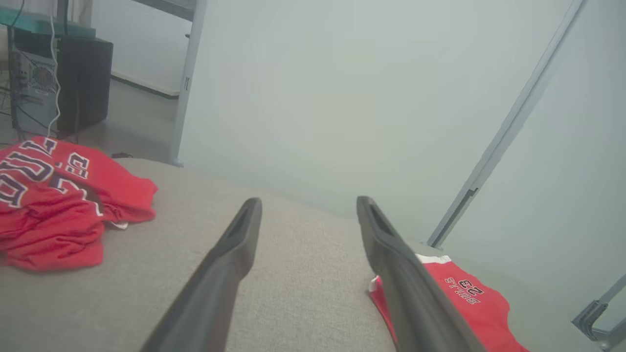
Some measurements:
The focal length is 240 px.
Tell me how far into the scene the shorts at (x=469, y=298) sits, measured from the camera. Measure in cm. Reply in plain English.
It's 38.9cm away.
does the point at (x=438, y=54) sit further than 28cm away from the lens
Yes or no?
Yes.
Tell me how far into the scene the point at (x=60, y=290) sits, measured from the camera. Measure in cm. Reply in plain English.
19.7cm.
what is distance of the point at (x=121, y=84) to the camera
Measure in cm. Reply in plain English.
About 250.7cm.
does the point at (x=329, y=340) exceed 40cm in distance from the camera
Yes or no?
No.
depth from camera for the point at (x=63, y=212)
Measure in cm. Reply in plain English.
I'd estimate 22.6cm.
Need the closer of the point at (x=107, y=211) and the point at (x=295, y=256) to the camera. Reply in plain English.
The closer one is the point at (x=107, y=211).
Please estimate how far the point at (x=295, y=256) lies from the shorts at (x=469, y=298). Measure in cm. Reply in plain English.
roughly 30.2cm
